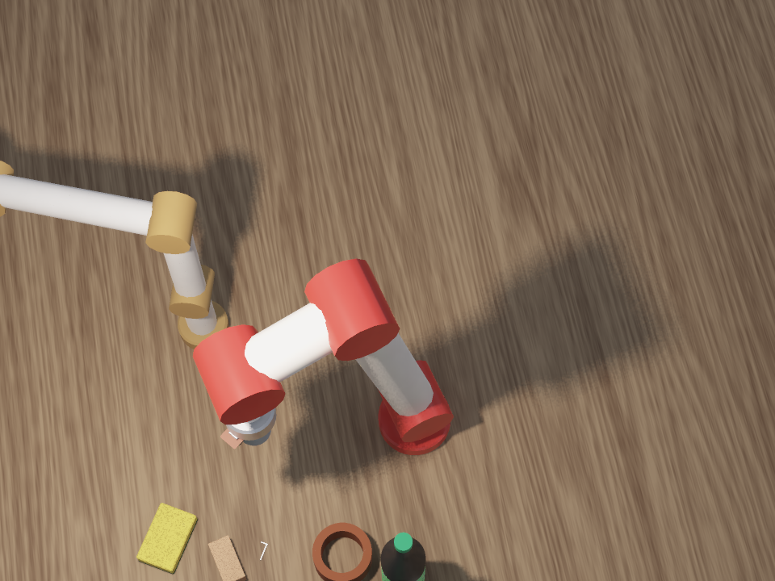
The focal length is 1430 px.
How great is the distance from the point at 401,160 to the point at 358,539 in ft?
2.630

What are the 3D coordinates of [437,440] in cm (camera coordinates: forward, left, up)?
(265.3, -9.2, -28.0)

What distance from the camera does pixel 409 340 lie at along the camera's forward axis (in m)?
2.771

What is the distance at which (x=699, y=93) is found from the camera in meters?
2.989

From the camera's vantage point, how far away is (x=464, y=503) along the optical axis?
2.639 meters

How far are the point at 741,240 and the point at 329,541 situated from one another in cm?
101.4

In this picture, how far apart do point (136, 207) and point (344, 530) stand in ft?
2.279

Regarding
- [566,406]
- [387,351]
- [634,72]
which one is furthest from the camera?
[634,72]

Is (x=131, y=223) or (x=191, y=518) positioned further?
(x=191, y=518)

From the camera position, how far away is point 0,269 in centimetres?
284.0

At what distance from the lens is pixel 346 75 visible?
301.5 cm

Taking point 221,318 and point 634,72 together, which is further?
point 634,72

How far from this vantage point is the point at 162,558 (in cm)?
257.7

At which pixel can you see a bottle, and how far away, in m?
[403,559], 2.355 m

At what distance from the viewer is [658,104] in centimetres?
297.9

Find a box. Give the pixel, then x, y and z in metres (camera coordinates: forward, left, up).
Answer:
(227,560), at (2.571, 0.288, -0.486)

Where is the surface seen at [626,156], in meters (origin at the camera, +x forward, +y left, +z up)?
(2.930, -0.489, 0.276)

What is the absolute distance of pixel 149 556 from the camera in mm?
2578

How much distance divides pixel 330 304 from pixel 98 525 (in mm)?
837
